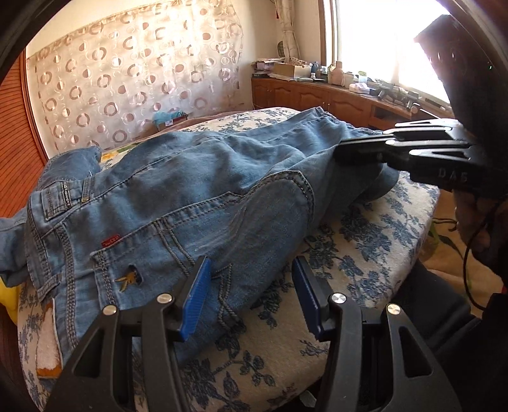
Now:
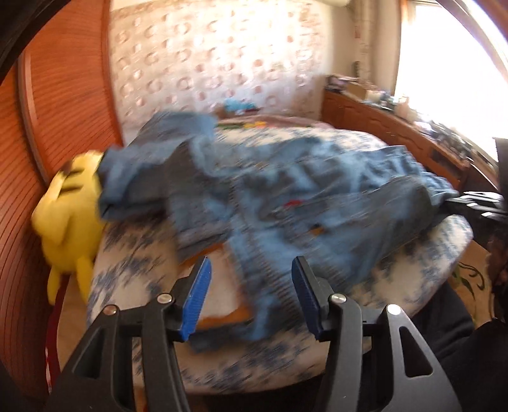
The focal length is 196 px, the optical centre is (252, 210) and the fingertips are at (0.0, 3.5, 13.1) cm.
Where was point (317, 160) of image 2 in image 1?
[155, 165]
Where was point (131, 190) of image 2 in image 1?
[15, 254]
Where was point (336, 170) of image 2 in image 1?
[173, 173]
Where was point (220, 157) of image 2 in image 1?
[54, 202]
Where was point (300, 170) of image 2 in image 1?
[128, 189]
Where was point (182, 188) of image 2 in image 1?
[32, 245]
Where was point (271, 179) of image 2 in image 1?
[92, 212]
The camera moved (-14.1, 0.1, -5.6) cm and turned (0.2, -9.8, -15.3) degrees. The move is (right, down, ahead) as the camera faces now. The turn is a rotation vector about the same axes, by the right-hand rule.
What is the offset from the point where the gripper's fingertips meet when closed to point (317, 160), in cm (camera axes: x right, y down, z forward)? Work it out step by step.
Match in image 1: (155, 165)
Lens distortion: too large to triangulate
Estimated depth ≈ 24.5 cm
Right of the camera ≈ 8.8 cm
Down from the camera ≈ -6.8 cm
Offset = (right, down, depth) - fingertips = (8.8, -6.8, 24.5) - (0.0, 3.5, 13.1) = (8.8, -10.3, 11.4) cm
Would closing now pinch that exact spot? no
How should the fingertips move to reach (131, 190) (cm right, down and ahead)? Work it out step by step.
Match in image 1: (15, 254)
Lens distortion: too large to triangulate
Estimated depth ≈ 19.3 cm
Right of the camera ≈ -13.8 cm
Down from the camera ≈ -2.3 cm
Offset = (right, down, depth) - fingertips = (-13.8, -2.3, 19.3) - (0.0, 3.5, 13.1) = (-13.8, -5.8, 6.2) cm
Would closing now pinch that exact spot? no
